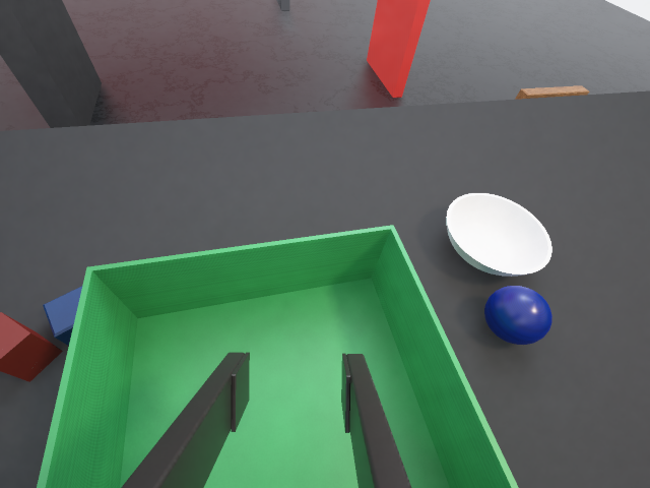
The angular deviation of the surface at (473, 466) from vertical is 0 degrees.
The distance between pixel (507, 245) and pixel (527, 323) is 0.10 m.
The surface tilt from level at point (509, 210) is 65 degrees.
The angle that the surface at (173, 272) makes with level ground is 90 degrees.
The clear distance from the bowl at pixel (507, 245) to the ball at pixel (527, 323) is 0.01 m.
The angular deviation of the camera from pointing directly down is 37 degrees.
